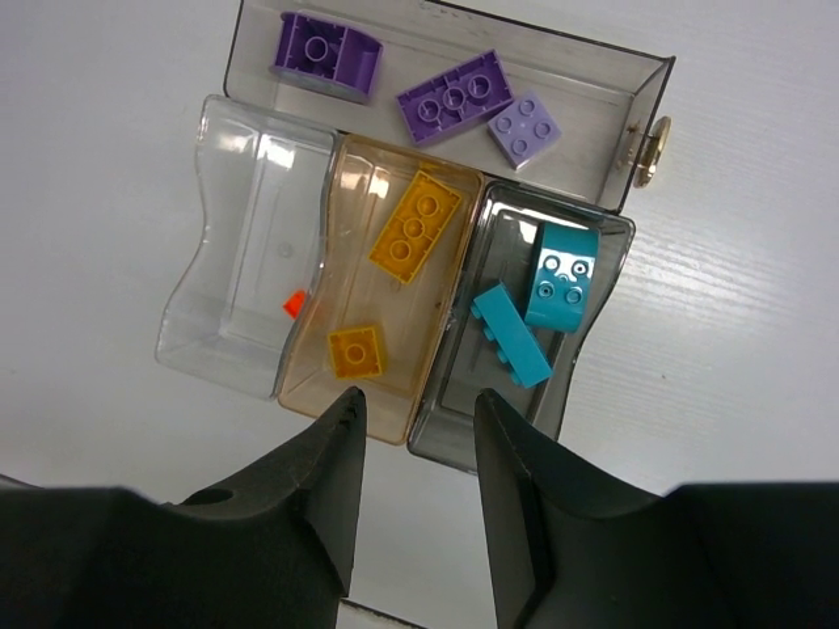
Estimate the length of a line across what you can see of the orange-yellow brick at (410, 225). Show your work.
True size ~ 3.2 cm
Opposite edges: (392, 215), (437, 242)
Size in the image = sqrt((437 - 392)**2 + (242 - 215)**2) = 52 px
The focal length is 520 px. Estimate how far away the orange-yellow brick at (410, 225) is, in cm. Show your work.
Distance from the camera = focal length * true size / size in the image = 520 * 3.2 / 52 = 32.0 cm
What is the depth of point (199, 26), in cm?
33.3
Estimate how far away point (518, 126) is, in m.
0.299
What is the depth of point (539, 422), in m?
0.331
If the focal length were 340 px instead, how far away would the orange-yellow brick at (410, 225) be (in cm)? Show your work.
Distance from the camera = focal length * true size / size in the image = 340 * 3.2 / 52 = 20.9 cm
